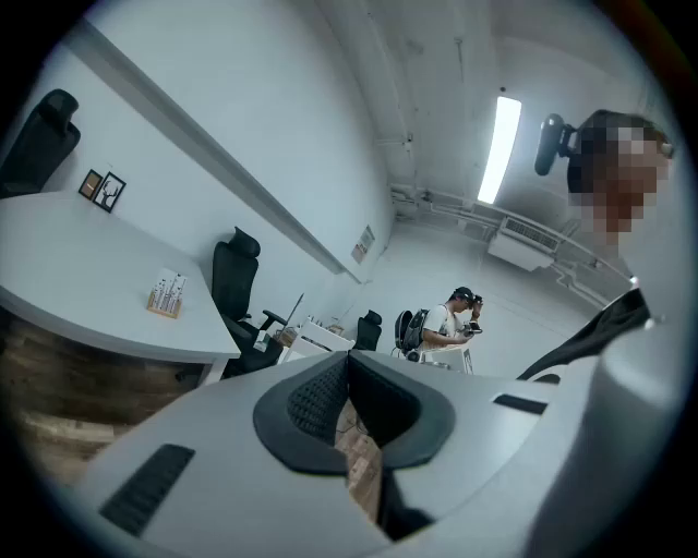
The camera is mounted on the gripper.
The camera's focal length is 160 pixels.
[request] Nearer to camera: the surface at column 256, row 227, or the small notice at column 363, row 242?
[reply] It's the surface at column 256, row 227.
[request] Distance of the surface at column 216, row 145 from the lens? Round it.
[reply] Roughly 71cm from the viewpoint.
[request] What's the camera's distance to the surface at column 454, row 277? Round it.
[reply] Roughly 238cm from the viewpoint.
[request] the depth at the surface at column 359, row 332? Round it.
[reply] 232cm from the camera.
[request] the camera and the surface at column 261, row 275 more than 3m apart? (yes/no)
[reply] No
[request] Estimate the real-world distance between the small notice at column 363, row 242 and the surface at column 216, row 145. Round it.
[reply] Approximately 207cm.
